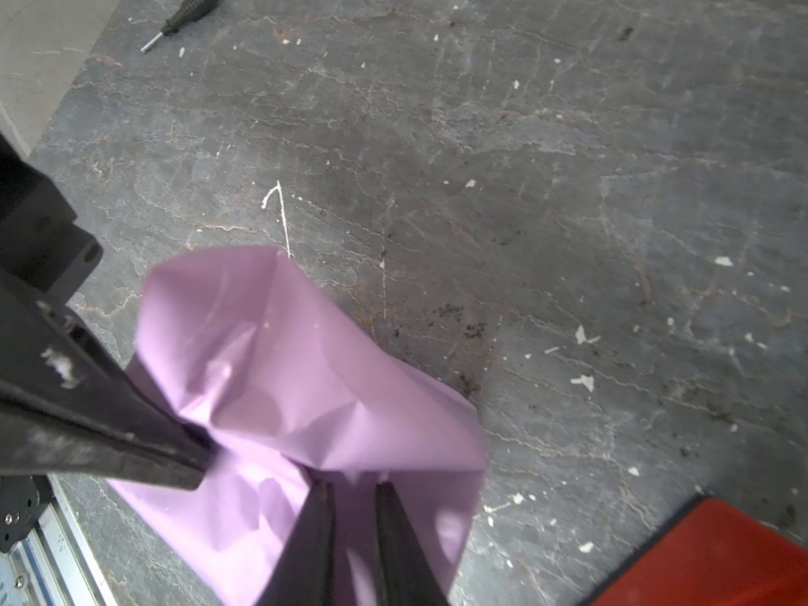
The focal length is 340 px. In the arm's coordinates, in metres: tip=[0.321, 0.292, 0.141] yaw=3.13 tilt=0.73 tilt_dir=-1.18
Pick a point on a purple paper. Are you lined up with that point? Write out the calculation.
Purple paper: pixel (360, 440)
Going straight down, the gripper lands at: (352, 498)
Error right in the image: about 0.005 m
Error up in the image: about 0.015 m
Image right, in the arm's axes = (cos(yaw), sin(yaw)) = (cos(3.13), sin(3.13)) = (-1.000, 0.012)
Image up, in the arm's axes = (-sin(yaw), cos(yaw)) = (-0.012, -1.000)
Move = error right * image right + error up * image up = 0.005 * (-1.000, 0.012) + 0.015 * (-0.012, -1.000) = (-0.005, -0.015) m
New position = tip + move = (0.321, 0.292) + (-0.005, -0.015) = (0.316, 0.277) m
Length of the move = sqrt((-0.005)^2 + (-0.015)^2) = 0.016 m
Lined up (within 0.02 m)? 0.016 < 0.02, so yes
